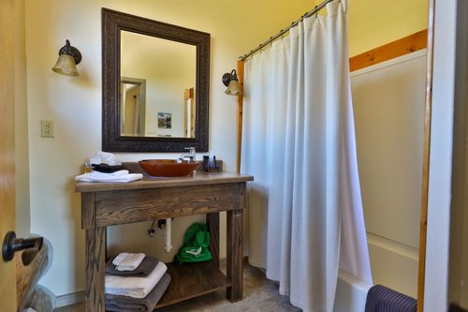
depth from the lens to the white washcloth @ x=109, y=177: 1.31 m
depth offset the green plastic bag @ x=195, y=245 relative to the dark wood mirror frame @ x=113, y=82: 0.25 m
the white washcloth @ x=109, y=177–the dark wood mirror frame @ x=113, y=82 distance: 0.63 m
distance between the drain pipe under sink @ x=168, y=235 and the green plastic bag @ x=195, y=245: 0.28 m
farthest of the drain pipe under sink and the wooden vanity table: the drain pipe under sink
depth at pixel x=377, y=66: 1.80 m
